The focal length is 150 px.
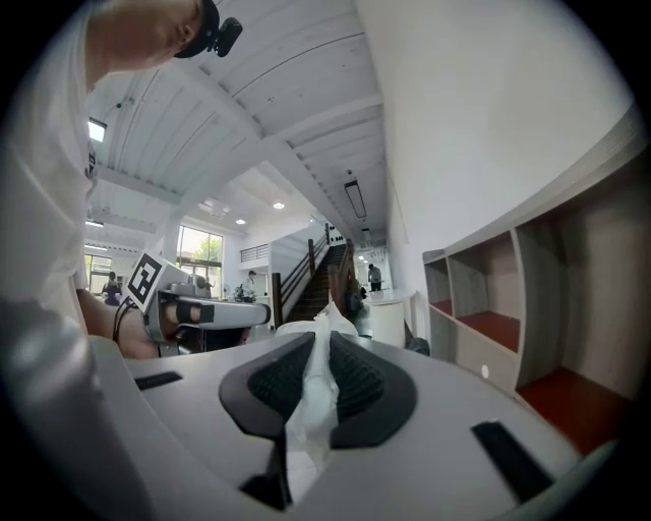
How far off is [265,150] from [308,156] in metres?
0.666

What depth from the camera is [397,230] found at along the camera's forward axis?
2.522 meters

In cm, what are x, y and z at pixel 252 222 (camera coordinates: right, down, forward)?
(-259.5, -126.5, 506.6)

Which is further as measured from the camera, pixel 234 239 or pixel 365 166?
pixel 234 239

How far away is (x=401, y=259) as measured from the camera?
98.22 inches

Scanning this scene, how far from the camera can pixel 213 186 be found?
178.0 cm

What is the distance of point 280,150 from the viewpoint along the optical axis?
1605 mm

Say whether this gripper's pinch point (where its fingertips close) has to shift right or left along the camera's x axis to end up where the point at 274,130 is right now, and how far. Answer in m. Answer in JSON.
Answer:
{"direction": "left", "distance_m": 0.533}

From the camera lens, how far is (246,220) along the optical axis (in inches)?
196.11

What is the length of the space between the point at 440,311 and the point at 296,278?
4163 mm

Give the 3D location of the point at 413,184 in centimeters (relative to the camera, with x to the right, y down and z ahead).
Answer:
(69.9, -59.1, 107.5)

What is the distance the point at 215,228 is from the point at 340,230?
4325mm

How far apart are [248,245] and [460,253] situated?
18.167ft

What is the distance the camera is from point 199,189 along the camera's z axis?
1.887 m

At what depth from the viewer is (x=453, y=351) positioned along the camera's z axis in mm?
595

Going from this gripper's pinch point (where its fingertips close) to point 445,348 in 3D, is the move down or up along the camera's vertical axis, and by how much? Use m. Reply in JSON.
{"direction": "down", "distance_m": 0.420}

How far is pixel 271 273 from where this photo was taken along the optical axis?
11.871ft

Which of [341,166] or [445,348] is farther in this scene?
[341,166]

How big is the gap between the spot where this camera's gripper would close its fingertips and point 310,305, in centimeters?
385.5

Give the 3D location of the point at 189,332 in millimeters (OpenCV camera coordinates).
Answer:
(-185, 100, 156)

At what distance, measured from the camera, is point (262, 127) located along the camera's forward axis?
4.311 ft

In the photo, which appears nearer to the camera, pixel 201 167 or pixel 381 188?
pixel 201 167

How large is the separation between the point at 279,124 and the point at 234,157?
2.400 feet

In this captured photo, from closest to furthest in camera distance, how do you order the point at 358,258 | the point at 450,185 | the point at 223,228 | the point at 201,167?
the point at 450,185
the point at 201,167
the point at 223,228
the point at 358,258

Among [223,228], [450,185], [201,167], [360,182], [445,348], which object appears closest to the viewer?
[450,185]

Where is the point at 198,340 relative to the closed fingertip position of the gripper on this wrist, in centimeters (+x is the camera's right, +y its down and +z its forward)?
(-16.9, 6.1, 5.5)

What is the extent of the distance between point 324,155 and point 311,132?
1.379 feet
